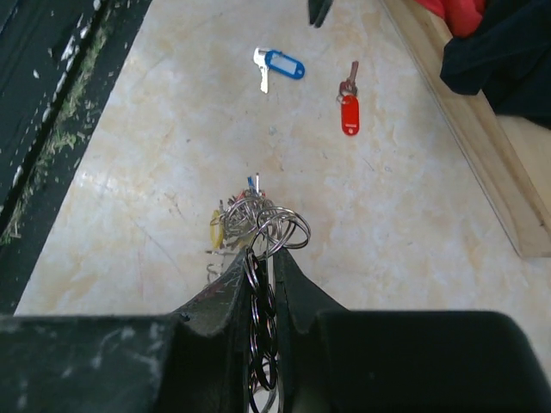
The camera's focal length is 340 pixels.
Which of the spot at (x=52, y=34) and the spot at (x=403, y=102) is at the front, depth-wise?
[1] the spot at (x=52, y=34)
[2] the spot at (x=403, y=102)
[1] the spot at (x=52, y=34)

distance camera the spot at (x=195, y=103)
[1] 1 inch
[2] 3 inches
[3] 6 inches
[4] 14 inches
[4] 14 inches

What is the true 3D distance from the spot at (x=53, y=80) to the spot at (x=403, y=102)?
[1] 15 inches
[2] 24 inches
[1] 15 inches

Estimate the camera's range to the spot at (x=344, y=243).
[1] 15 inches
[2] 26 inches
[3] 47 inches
[1] 15 inches

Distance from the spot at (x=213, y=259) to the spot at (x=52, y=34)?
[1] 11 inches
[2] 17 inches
[1] 11 inches

